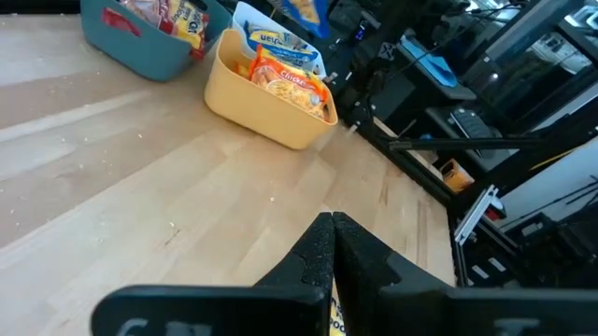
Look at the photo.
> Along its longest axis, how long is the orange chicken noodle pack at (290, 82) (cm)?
13.4
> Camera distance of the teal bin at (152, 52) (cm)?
38.1
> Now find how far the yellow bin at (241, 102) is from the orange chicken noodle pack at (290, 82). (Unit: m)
0.083
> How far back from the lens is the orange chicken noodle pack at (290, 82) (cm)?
46.2
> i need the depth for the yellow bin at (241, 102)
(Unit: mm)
433
